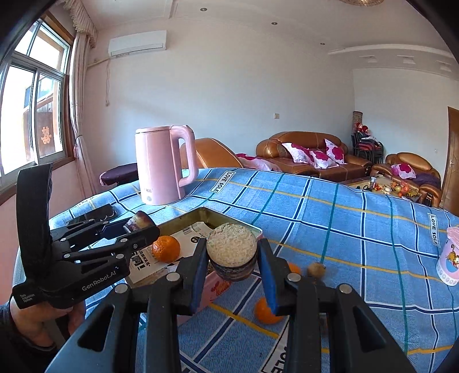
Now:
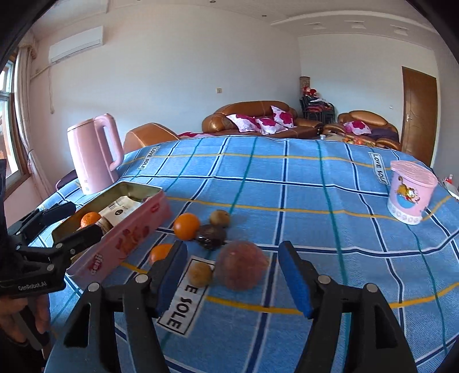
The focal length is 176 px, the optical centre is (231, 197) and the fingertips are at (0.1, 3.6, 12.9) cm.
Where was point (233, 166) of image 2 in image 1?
[317, 212]
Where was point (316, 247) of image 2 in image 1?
[389, 303]
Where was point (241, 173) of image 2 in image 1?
[326, 222]
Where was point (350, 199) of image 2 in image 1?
[412, 260]
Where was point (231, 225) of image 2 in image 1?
[324, 277]
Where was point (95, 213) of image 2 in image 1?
[171, 238]
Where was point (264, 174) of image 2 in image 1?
[346, 226]
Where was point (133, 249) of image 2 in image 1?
[225, 291]
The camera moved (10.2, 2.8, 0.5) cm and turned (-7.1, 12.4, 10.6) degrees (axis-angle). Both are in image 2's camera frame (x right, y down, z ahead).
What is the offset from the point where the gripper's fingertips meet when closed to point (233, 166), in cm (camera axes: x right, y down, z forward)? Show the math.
Match in image 1: (317, 212)
Lens distortion: too large to triangulate
Depth by eye ~ 37.4 cm
Right of the camera = (x - centre x) * depth / focal length = (233 - 231) * 37.4 / 176 = 0.4 cm
Down from the camera = (y - centre y) * depth / focal length = (166 - 197) * 37.4 / 176 = -6.6 cm
From the fingertips = (right, down, depth) - fingertips = (0.4, -6.6, 37.4) - (0.1, 3.6, 12.9) = (0.3, -10.2, 24.5) cm
Is that point where the fingertips would close? no
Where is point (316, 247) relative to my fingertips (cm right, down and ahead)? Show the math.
Match in image 1: (389, 303)
Lens distortion: too large to triangulate
Depth by eye ~ 18.6 cm
Right of the camera ~ 10.0 cm
Down from the camera ~ 5.9 cm
From the fingertips = (right, down, depth) - fingertips = (10.0, 5.9, 18.6) - (0.1, 3.6, 12.9) = (9.9, 2.3, 5.7) cm
Is that point where the fingertips would close? no
